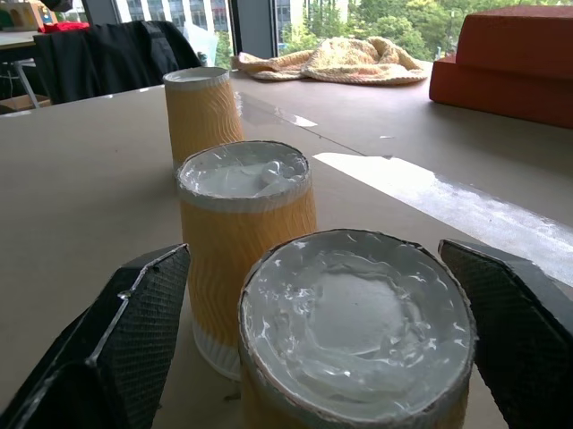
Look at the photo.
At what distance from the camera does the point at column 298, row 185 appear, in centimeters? 13 cm
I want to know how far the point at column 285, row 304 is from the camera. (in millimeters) 80 mm
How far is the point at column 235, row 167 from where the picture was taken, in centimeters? 14 cm
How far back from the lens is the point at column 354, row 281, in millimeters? 84 mm
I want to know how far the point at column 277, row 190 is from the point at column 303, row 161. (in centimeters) 2 cm
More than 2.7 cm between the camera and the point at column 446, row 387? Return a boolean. true
